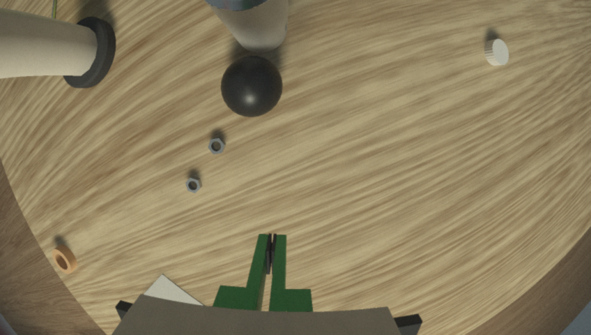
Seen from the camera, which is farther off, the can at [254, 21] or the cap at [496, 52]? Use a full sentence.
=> Looking at the can at [254, 21] and the cap at [496, 52], the one further back is the cap.
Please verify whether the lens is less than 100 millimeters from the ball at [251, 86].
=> No
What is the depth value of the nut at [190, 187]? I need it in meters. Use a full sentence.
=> The nut at [190, 187] sits 0.267 meters from the camera.
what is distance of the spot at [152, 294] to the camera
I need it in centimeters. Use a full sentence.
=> From where the picture was taken, the spot at [152, 294] is about 31.1 centimeters away.
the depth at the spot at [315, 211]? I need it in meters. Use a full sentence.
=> In this image, the depth of the spot at [315, 211] is roughly 0.285 meters.
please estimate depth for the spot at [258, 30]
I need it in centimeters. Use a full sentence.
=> The spot at [258, 30] appears at a camera distance of 15.6 centimeters.
